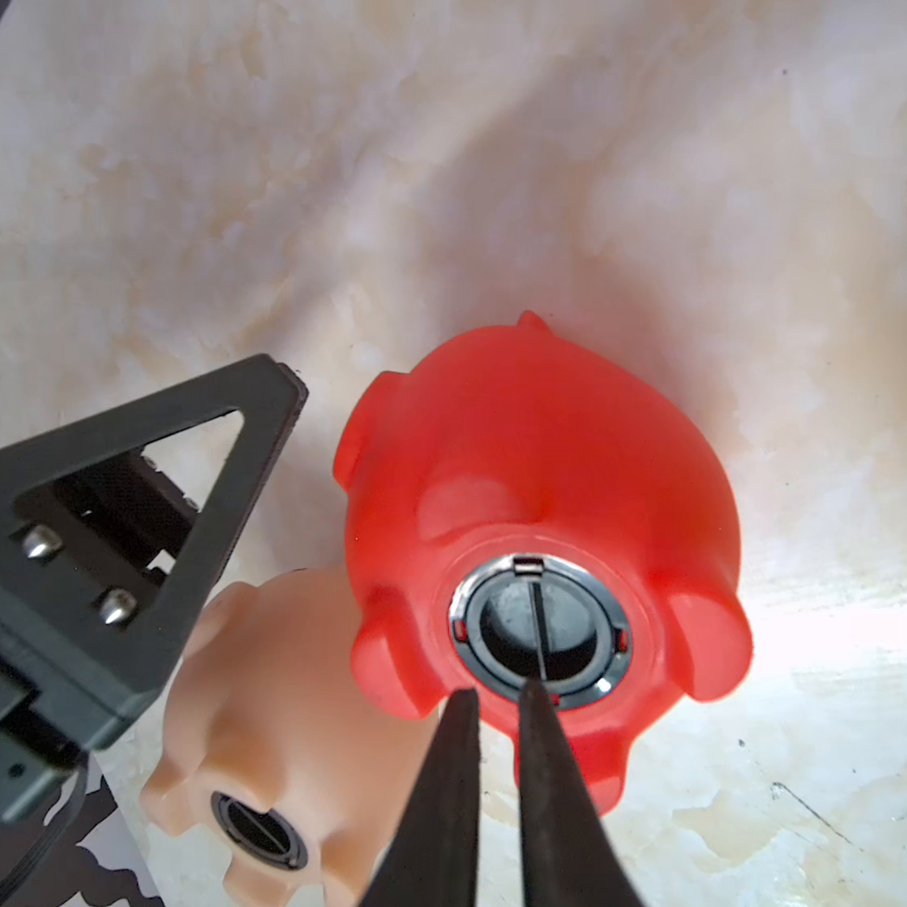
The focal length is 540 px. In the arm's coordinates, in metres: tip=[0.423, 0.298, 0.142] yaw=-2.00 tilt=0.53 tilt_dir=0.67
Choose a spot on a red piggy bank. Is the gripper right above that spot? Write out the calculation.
Red piggy bank: pixel (545, 535)
Where the gripper would land: (568, 615)
Gap right in the picture ≈ -0.004 m
Gap up in the picture ≈ 0.020 m
Picture right, in the arm's axes = (cos(yaw), sin(yaw)) = (cos(-2.00), sin(-2.00)) = (-0.416, -0.909)
Picture up, in the arm's axes = (-sin(yaw), cos(yaw)) = (0.909, -0.416)
Move = gap right × picture right + gap up × picture up = -0.004 × (-0.416, -0.909) + 0.020 × (0.909, -0.416) = (0.020, -0.005) m
Target = tip + move = (0.423, 0.298) + (0.020, -0.005) = (0.443, 0.293) m
Length of the move = √(0.020² + (-0.005)²) = 0.021 m
Lined up (within 0.02 m)? 0.021 ≥ 0.02, so no
